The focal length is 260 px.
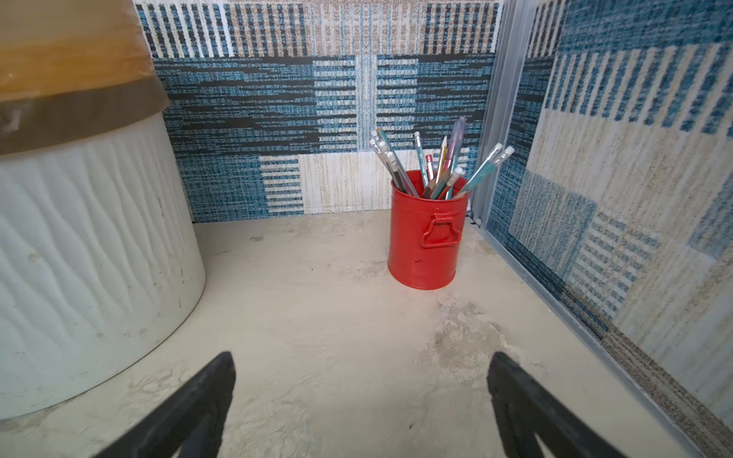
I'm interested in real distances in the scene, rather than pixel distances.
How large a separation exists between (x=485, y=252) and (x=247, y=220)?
0.408 meters

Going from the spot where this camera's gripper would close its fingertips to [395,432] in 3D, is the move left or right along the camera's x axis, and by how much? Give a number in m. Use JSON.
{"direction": "right", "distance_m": 0.026}

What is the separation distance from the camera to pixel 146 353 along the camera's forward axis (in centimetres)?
24.8

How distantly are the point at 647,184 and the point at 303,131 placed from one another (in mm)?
445

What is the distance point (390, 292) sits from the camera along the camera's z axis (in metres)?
0.320

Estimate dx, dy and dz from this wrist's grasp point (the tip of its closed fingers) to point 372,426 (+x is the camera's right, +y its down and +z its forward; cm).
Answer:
(0.9, 9.4, 10.4)

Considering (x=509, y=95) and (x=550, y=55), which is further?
(x=509, y=95)

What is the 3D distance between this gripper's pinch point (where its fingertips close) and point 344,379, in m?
0.155

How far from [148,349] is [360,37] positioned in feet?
1.517

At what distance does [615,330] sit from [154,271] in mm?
477

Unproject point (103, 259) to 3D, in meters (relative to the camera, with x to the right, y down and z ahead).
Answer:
(-0.200, 0.024, 0.200)

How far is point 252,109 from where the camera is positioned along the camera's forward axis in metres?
0.430

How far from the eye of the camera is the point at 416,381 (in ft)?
0.742

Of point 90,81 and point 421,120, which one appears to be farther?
point 421,120

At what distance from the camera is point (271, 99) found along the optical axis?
0.427 m

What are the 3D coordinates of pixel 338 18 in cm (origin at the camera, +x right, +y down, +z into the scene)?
(-3.6, -29.2, 38.7)

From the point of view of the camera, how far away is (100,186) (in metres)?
0.188

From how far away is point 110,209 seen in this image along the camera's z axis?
196 mm

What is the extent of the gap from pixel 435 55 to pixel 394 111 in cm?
10.1

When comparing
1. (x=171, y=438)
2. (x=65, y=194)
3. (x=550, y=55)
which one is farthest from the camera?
(x=550, y=55)

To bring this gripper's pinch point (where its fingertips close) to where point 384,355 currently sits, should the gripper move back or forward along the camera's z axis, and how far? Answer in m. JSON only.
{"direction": "forward", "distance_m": 0.153}

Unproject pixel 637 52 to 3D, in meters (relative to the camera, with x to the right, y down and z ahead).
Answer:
(0.266, -0.158, 0.248)

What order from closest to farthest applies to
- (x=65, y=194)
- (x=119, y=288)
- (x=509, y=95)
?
(x=65, y=194) → (x=119, y=288) → (x=509, y=95)

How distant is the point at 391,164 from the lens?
11.18 inches

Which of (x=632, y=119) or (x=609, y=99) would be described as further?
(x=609, y=99)

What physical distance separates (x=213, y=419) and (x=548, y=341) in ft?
0.972

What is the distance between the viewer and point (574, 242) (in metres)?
0.328
